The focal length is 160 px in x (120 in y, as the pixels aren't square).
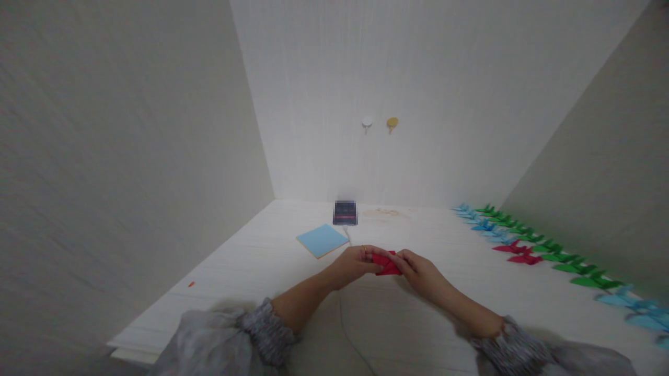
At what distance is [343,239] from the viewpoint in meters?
0.434

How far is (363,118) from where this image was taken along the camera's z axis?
0.469 metres

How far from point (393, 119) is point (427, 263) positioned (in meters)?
0.461

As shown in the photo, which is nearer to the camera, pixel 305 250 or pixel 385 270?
pixel 385 270

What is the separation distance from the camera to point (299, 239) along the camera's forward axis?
1.422ft

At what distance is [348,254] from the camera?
0.936 feet

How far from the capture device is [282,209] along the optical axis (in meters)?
0.587

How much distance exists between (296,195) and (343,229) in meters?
0.282

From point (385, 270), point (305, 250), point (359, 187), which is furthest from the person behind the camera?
point (359, 187)

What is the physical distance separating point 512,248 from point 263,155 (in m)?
0.798

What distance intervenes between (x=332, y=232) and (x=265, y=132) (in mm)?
465

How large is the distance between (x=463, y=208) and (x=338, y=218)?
45.8 centimetres

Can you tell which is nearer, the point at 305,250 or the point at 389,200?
the point at 305,250

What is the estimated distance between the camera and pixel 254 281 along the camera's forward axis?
1.051ft

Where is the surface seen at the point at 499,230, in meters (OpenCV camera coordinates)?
(0.468, 0.167, 0.465)

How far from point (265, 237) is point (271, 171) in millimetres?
314

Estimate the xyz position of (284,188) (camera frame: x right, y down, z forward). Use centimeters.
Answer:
(-20.3, 0.8, 64.8)

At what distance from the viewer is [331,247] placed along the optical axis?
0.404 m

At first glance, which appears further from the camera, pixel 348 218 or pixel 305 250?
pixel 348 218

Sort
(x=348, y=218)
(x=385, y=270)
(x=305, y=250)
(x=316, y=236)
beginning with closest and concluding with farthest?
(x=385, y=270), (x=305, y=250), (x=316, y=236), (x=348, y=218)

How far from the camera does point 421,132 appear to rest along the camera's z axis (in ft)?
1.571

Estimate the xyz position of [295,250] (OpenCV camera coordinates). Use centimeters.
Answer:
(-9.8, 20.7, 39.6)

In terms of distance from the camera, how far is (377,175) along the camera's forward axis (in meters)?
0.565
